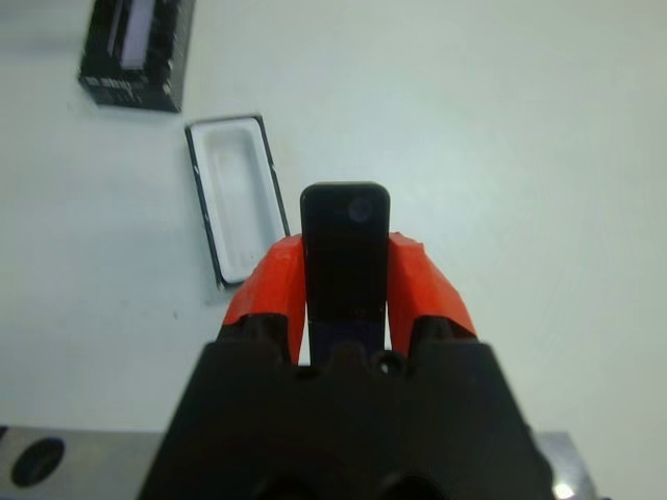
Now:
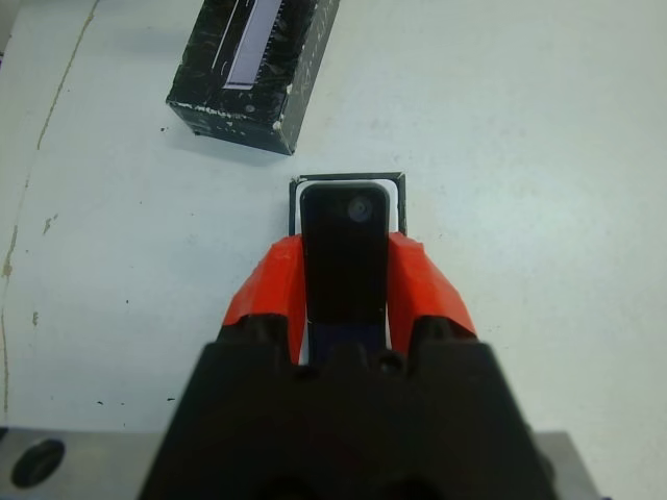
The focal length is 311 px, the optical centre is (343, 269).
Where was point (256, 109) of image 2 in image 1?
[149, 80]
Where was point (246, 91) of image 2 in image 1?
[139, 67]
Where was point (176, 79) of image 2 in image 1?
[81, 62]
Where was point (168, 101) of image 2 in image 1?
[77, 78]
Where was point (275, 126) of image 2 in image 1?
[166, 92]
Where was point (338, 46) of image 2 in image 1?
[200, 36]
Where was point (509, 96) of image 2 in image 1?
[323, 67]
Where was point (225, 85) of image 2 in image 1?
[122, 63]
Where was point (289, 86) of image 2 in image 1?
[170, 63]
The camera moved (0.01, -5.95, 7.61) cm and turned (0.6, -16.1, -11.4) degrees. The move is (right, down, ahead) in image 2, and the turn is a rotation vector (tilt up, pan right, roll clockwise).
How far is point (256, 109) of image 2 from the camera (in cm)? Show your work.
Same point in image 1: (149, 80)
Lens distortion: small
Corrected for the turn = (149, 80) rotated by (-0.6, 16.1, 11.4) degrees = (289, 81)
Disparity in x = 289 - 256 = 33 px
Pixels from centre = 289 - 343 = -54 px
Depth = (focal length * move right - pixels from centre * move ahead) / disparity = (311 * 0.01 - (-54) * 7.61) / 33 = (3.11 - (-410.94)) / 33 = 414.05 / 33 = 12.5 cm
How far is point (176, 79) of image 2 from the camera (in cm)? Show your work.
Same point in image 1: (81, 62)
Lens distortion: too large to triangulate
Depth by eye: about 13.3 cm
